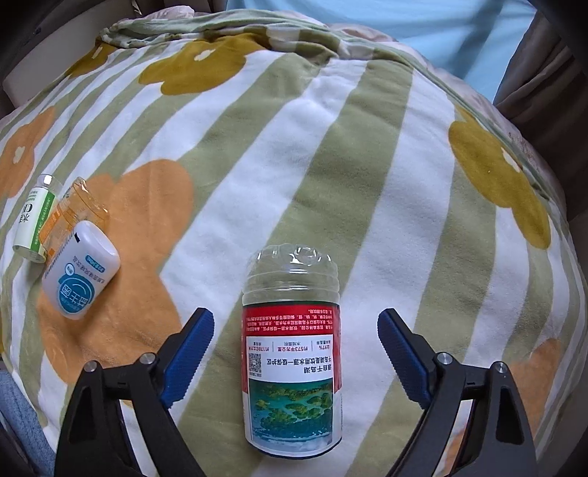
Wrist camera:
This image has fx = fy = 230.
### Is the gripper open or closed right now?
The gripper is open.

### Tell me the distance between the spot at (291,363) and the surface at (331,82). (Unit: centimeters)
31.3 centimetres

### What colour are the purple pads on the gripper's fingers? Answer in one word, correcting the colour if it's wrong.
Blue

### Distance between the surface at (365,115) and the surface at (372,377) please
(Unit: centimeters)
26.0 centimetres

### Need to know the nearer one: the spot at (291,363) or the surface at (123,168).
The spot at (291,363)

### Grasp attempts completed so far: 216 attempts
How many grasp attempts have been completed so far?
216 grasp attempts have been completed so far.

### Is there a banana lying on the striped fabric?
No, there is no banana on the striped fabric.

